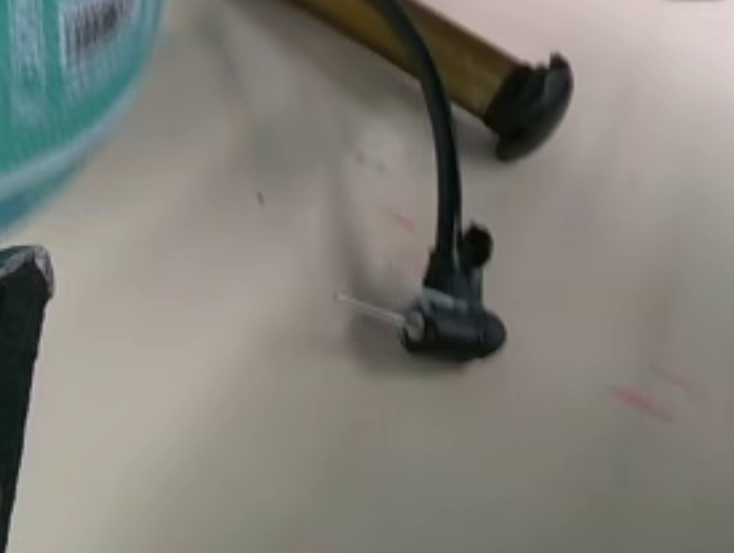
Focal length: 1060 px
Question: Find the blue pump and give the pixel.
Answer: no blue pump visible

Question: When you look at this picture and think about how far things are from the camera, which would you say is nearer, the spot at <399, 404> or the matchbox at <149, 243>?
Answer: not found

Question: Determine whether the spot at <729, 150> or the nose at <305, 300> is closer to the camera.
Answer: not in view

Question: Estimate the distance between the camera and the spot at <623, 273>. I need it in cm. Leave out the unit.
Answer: 39.3

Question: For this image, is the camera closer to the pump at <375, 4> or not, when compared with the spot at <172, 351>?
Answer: no

